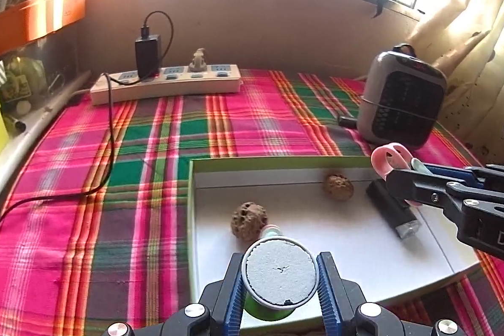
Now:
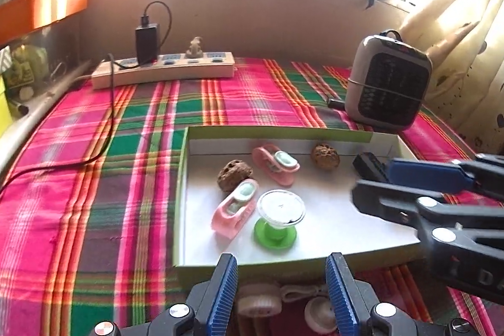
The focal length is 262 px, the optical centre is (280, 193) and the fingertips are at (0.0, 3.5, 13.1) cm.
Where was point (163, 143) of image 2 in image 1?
[168, 171]
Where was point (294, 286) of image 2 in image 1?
[312, 334]
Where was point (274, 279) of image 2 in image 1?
[293, 332]
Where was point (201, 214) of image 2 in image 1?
[213, 257]
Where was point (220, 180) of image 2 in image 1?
[235, 228]
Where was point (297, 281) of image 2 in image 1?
[315, 330]
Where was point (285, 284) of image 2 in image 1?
[303, 334]
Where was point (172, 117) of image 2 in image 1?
[176, 140]
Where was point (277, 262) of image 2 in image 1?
[296, 320]
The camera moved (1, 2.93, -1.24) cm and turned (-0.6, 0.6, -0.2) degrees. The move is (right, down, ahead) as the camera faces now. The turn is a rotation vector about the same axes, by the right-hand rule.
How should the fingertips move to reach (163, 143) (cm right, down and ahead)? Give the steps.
Match in image 1: (168, 171)
Lens distortion: too large to triangulate
Depth ≈ 26.0 cm
Right of the camera ≈ -12.7 cm
Down from the camera ≈ -5.5 cm
Offset = (right, down, depth) − fingertips = (-12.7, -5.5, 26.0) − (0.0, 3.5, 13.1) = (-12.7, -9.0, 12.9) cm
Between the fingers? no
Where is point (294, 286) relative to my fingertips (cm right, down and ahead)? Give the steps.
Match in image 1: (312, 334)
Lens distortion: too large to triangulate
Depth ≈ 16.7 cm
Right of the camera ≈ 1.0 cm
Down from the camera ≈ 6.2 cm
Offset = (right, down, depth) − fingertips = (1.0, 6.2, 16.7) − (0.0, 3.5, 13.1) = (1.0, 2.7, 3.6) cm
Between the fingers? no
